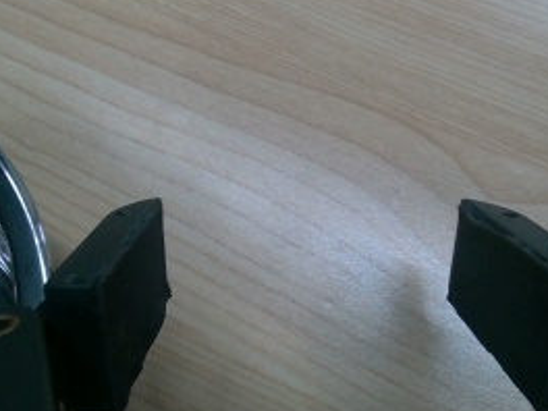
Checking: how far is the spot at pixel (343, 308) from my camera right now? Use centimetres. Reply in plain English.
Answer: Relative to the camera, the spot at pixel (343, 308) sits at a depth of 12.6 cm.
In three-dimensional space, how far apart are the spot at pixel (169, 84) and the spot at pixel (187, 291)? Use centimetres. Reply in plain English.
Answer: The vector from the spot at pixel (169, 84) to the spot at pixel (187, 291) has a length of 7.2 cm.
The spot at pixel (169, 84) is how far from the camera? Use centimetres. Reply in plain English.
Answer: From the lens, the spot at pixel (169, 84) is about 15.5 cm away.
Quick sanity check: the spot at pixel (198, 183) more than 8 cm out from the camera?
Answer: yes
Q: distance between the spot at pixel (343, 308) and the spot at pixel (15, 55)? Use centimetres. Reply in plain English.
Answer: Measured point to point, the spot at pixel (343, 308) and the spot at pixel (15, 55) are 14.7 cm apart.
Checking: how far is the spot at pixel (472, 5) from the spot at pixel (372, 48)? Use centimetres. Reply in plain English.
Answer: Measured in 3D, the distance from the spot at pixel (472, 5) to the spot at pixel (372, 48) is 3.9 cm.
